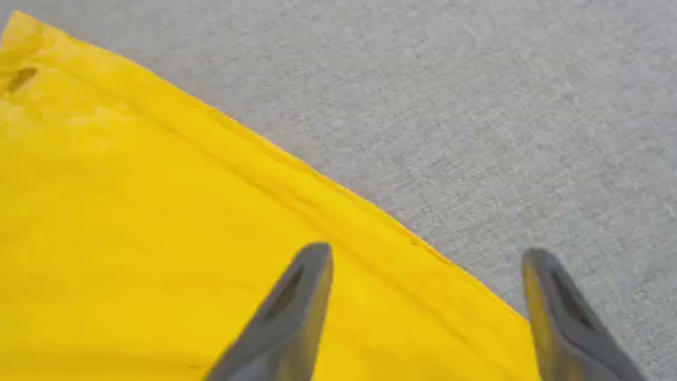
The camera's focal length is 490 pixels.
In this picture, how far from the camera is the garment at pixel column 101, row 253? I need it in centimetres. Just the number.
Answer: 21
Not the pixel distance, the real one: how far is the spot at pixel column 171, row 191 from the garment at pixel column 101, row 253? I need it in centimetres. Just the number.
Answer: 4
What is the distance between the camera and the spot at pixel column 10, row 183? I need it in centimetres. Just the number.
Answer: 23
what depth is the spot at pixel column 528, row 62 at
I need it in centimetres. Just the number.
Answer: 19
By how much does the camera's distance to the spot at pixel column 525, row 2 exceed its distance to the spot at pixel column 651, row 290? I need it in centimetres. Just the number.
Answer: 6
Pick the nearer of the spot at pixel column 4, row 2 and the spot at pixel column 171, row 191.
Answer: spot at pixel column 171, row 191
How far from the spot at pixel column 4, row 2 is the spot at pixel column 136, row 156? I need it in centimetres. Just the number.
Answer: 20
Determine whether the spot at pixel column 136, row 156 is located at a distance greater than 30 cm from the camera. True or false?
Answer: False
